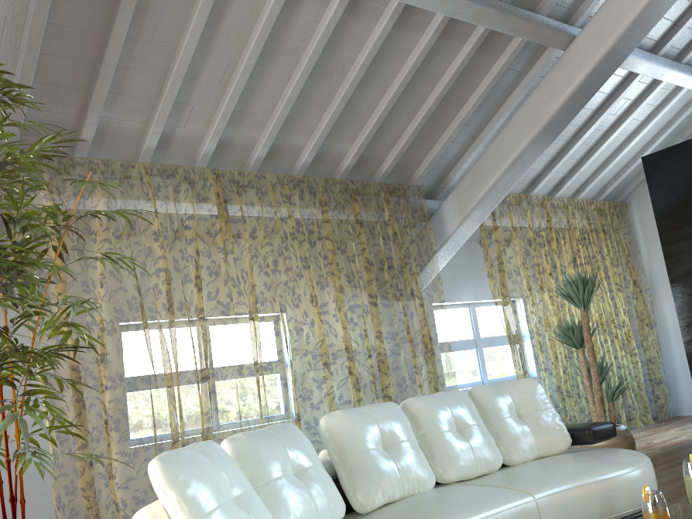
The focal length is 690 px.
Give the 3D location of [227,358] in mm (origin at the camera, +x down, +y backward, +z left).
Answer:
(1416, -9826, 1687)

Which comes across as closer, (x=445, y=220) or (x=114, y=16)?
(x=114, y=16)

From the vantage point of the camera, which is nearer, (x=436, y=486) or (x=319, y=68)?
(x=436, y=486)

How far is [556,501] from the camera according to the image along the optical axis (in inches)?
111

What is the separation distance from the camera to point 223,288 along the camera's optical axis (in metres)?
10.1

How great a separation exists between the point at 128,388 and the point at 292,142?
5377 mm

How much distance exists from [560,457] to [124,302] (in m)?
7.58

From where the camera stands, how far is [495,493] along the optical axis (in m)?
2.77

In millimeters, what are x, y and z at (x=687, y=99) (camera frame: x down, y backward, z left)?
(-1688, -7202, -3600)

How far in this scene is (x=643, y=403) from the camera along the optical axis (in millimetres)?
18820

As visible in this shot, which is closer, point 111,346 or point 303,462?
point 303,462

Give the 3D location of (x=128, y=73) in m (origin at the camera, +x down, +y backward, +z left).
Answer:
(-1.15, -4.23, 1.34)

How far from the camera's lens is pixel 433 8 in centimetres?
444

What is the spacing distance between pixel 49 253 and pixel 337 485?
8.27 metres

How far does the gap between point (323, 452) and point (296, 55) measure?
2780 millimetres

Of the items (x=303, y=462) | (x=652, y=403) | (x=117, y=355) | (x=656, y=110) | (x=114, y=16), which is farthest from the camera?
(x=652, y=403)

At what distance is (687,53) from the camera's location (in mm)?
6417

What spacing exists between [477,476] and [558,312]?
15306 millimetres

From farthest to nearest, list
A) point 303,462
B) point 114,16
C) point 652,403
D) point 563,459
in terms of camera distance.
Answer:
point 652,403, point 114,16, point 563,459, point 303,462

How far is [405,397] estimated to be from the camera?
419 inches

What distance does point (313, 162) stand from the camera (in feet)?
18.4

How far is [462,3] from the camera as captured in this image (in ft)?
14.8

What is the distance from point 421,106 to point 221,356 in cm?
558
